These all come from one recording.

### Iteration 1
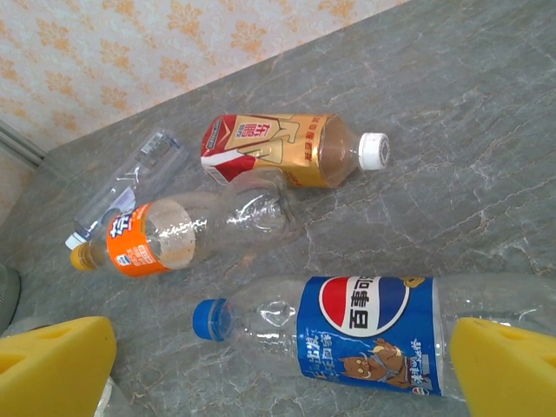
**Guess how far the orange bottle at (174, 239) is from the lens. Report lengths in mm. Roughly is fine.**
295mm

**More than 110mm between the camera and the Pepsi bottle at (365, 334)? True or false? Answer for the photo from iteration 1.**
true

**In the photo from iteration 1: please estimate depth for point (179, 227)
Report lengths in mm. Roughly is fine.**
294mm


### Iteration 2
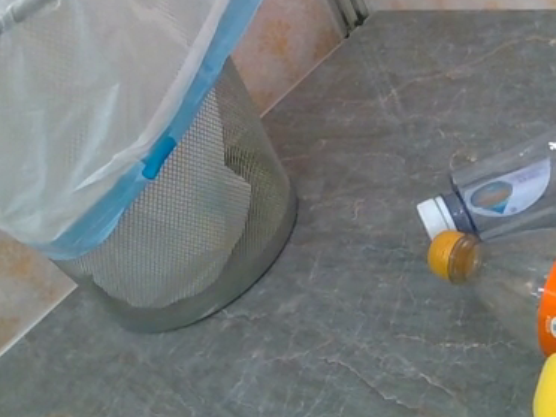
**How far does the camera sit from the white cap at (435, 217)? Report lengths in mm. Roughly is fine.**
395mm

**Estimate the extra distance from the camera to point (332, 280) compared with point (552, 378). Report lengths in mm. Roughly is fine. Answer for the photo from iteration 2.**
358mm


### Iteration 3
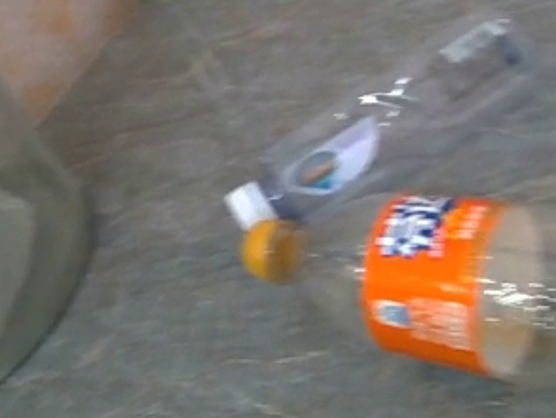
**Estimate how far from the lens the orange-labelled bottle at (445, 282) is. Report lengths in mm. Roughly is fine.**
286mm

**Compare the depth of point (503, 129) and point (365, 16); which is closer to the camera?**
point (503, 129)

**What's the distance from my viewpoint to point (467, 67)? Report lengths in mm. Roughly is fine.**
385mm

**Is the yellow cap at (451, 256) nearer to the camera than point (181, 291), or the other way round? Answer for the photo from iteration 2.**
the yellow cap at (451, 256)

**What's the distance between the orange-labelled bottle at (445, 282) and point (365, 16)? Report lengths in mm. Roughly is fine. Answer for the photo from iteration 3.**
311mm

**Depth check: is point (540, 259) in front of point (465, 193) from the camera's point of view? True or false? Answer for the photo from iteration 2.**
true

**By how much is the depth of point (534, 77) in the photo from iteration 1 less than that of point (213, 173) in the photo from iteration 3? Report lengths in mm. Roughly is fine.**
209mm

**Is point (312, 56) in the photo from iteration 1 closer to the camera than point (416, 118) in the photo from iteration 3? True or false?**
false

